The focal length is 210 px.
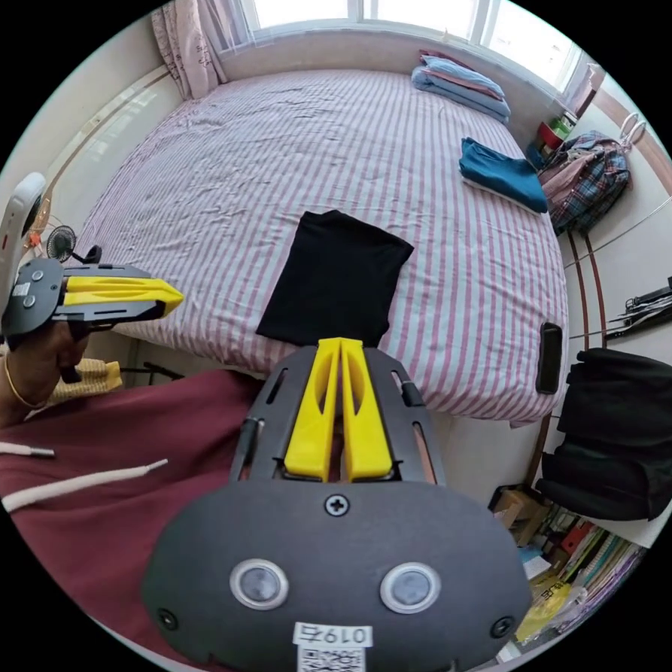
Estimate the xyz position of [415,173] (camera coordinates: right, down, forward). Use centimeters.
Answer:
(33.9, -69.6, 71.3)

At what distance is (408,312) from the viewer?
0.618 meters

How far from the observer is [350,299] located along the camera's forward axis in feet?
1.990

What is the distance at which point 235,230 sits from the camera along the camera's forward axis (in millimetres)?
713

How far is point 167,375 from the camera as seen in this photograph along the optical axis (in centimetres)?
141.1

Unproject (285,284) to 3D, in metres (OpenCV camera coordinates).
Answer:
(-0.155, -0.159, 0.630)

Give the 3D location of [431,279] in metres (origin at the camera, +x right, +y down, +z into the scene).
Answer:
(0.308, -0.184, 0.629)

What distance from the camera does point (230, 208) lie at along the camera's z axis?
734mm

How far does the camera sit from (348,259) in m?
0.632

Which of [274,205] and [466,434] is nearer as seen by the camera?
[274,205]

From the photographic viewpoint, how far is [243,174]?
0.773 m

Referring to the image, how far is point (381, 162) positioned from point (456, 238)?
48.1 centimetres

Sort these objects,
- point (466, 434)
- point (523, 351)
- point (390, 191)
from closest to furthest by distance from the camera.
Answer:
point (523, 351) → point (390, 191) → point (466, 434)

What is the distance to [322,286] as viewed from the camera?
624 millimetres

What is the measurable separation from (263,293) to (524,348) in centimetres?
92.1

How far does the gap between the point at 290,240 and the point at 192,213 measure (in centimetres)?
56.9

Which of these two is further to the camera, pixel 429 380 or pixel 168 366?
pixel 168 366

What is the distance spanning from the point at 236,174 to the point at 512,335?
134.2 cm

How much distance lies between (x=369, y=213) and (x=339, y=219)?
13.7 cm

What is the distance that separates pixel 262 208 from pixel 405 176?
0.602 m

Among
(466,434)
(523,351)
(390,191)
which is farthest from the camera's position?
(466,434)

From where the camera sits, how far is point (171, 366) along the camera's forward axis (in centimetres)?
146.3
